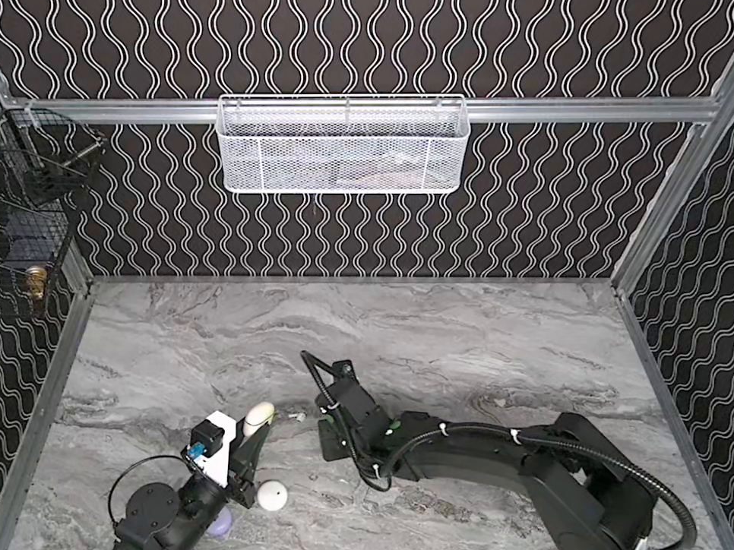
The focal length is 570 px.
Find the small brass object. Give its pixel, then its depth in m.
(36, 273), 0.838 m
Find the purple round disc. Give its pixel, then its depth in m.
(222, 525), 0.878 m
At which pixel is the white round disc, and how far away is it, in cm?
(273, 496), 90.4 cm
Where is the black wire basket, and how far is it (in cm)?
(7, 222), 92.4 cm
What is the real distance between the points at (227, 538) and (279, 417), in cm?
22.8
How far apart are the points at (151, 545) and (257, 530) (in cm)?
31.2
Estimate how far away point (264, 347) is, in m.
1.11
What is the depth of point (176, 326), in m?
1.15
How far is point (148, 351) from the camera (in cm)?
112.2
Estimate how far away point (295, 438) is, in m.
1.00
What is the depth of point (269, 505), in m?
0.91
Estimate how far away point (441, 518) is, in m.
0.91
